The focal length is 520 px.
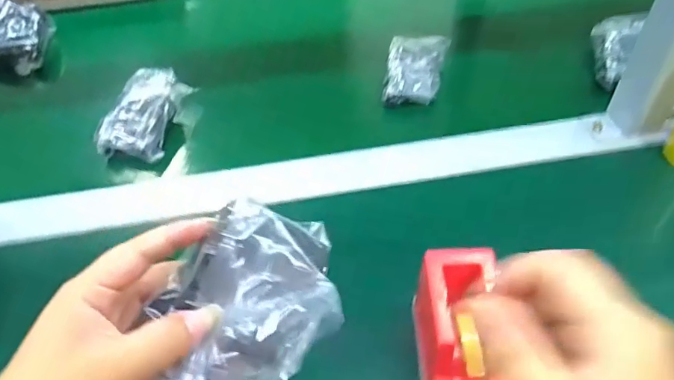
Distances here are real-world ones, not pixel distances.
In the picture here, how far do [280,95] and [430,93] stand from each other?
188mm

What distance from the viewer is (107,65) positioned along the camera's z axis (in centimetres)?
76.2

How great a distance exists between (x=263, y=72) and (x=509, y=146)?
0.30 metres

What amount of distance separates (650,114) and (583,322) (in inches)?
16.33

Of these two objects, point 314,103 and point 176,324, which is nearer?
point 176,324

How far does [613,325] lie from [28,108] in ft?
2.61

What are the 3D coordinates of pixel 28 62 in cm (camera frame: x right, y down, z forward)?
(-38.9, -16.1, 66.0)

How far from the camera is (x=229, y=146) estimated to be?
64.7cm

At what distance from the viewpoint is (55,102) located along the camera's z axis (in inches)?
29.20

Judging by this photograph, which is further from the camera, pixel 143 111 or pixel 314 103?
pixel 314 103

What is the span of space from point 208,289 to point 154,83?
15.41 inches

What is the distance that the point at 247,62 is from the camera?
63.7 cm

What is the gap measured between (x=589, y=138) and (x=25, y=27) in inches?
27.36

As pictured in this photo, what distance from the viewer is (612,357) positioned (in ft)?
0.61

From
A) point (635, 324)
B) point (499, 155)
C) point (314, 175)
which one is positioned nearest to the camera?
point (635, 324)

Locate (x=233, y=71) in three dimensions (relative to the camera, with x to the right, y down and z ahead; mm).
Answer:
(-126, -144, 637)

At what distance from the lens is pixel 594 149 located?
0.54 meters

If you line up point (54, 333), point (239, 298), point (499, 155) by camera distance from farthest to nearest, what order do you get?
1. point (499, 155)
2. point (239, 298)
3. point (54, 333)

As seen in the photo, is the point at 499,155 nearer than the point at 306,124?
Yes

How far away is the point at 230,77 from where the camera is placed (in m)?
0.64

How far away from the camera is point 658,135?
536mm

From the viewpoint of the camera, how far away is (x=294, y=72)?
643 mm

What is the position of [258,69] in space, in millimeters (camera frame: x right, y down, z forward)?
(-95, -147, 639)
